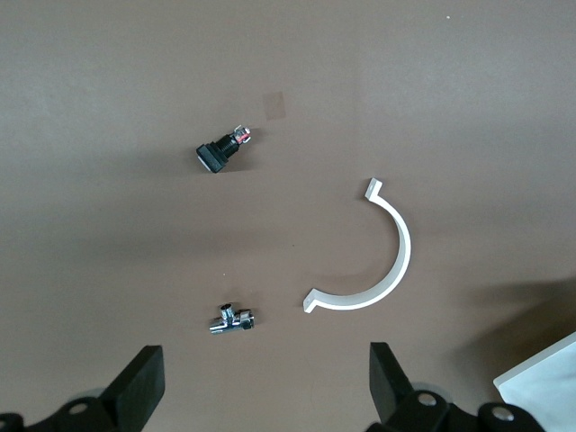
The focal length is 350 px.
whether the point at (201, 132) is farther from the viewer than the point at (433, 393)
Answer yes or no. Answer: yes
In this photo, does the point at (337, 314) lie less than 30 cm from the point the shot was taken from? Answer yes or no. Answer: no
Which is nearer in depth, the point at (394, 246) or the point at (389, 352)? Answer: point at (389, 352)
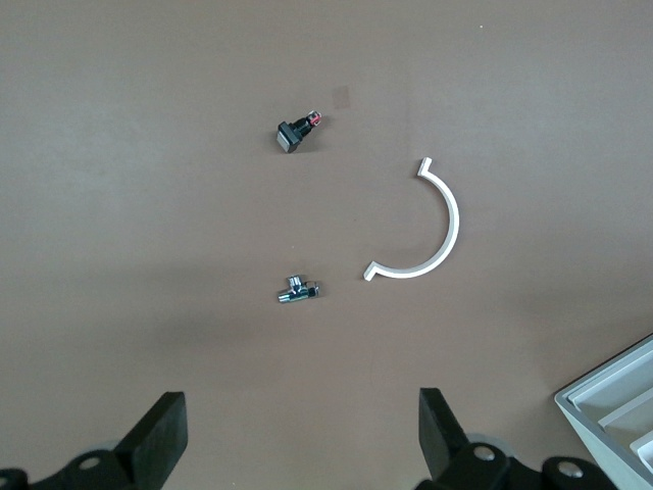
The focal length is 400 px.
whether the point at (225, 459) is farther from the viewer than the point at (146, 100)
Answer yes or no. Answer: yes
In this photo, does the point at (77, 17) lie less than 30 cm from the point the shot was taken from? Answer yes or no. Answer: no
